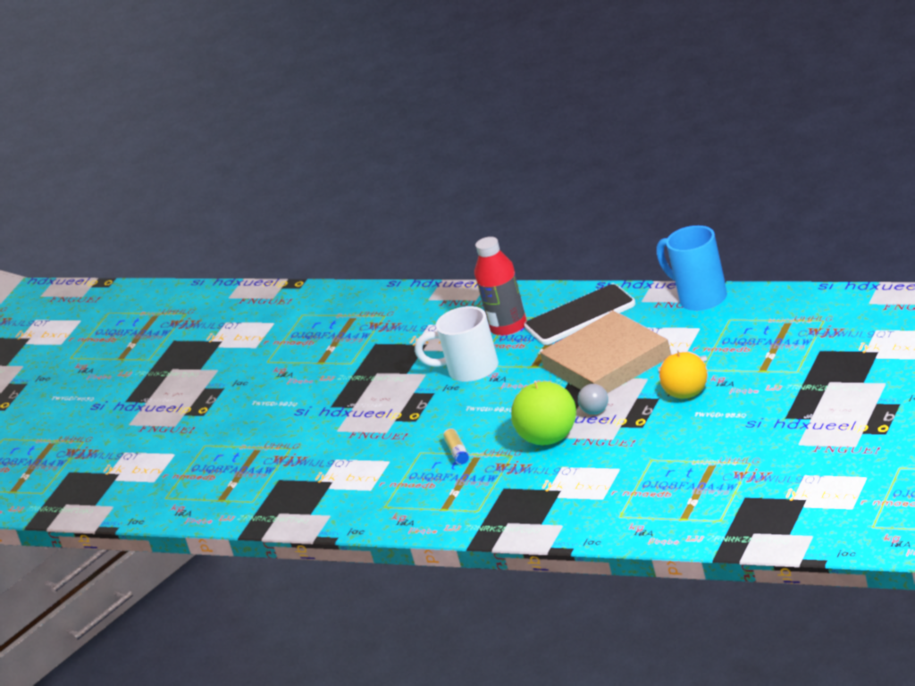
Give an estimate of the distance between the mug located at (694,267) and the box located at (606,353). 18 centimeters
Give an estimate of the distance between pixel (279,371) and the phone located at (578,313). 43 centimeters
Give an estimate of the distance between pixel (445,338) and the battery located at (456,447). 20 centimeters
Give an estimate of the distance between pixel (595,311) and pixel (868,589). 104 centimeters
